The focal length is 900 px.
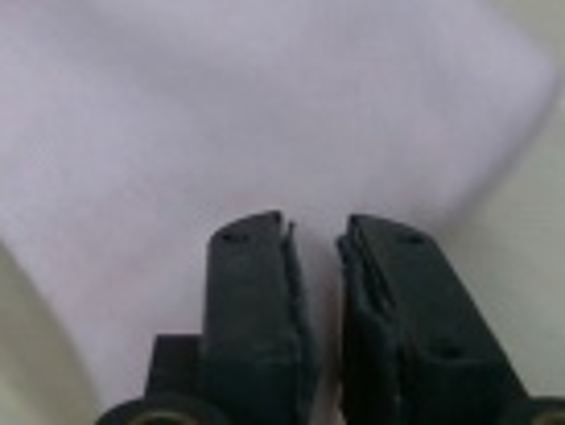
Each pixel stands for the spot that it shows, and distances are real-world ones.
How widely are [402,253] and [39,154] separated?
5.8 cm

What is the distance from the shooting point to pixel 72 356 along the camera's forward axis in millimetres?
154

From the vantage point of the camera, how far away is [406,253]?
9.4cm

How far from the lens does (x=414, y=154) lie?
12.3 centimetres

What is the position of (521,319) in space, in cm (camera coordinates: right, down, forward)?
(4.2, 1.9, 15.9)

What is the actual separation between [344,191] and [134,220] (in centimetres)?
2.9

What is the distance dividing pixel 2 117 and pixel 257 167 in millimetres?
38

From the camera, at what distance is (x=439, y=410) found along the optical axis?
0.076 meters

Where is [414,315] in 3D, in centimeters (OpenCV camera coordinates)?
(1.2, 1.0, 8.3)

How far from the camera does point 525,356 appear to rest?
15.8 cm

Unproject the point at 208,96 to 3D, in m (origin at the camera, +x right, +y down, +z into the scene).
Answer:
(-0.011, -0.017, 0.129)

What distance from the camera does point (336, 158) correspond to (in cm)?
12.3

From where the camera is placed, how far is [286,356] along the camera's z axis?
0.251 feet

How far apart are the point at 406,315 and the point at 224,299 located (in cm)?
1.7

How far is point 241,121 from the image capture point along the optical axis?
12.7 centimetres

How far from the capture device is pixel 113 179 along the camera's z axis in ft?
0.402
